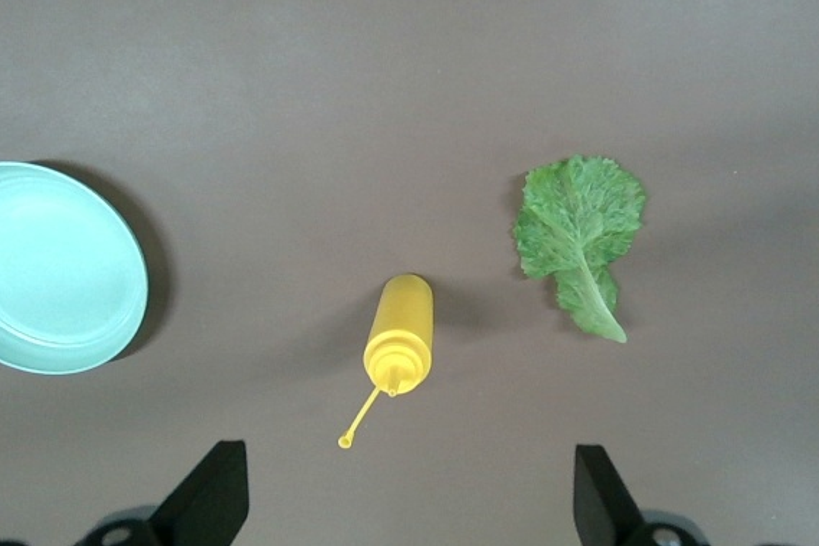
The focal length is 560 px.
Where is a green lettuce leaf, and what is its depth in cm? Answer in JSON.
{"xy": [579, 219], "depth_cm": 48.4}
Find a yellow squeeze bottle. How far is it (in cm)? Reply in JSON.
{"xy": [399, 349], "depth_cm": 38.2}
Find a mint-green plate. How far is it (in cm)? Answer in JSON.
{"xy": [66, 262], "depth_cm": 50.9}
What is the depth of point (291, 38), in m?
0.46
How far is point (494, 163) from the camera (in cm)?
49.2
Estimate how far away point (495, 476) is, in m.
0.58
